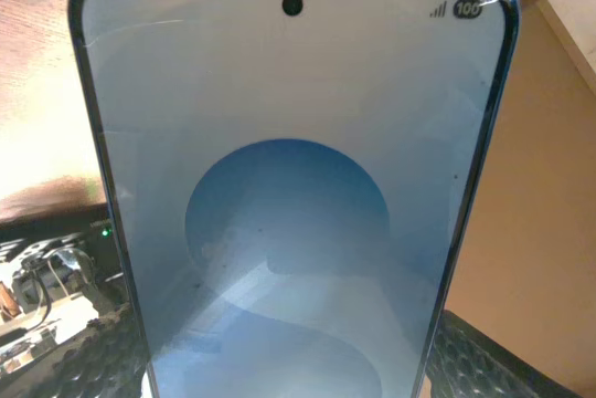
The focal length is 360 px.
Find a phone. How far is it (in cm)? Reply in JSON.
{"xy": [294, 114], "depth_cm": 6.7}
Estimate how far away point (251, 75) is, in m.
0.06
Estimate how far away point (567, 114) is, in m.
0.71
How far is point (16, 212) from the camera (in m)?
0.38
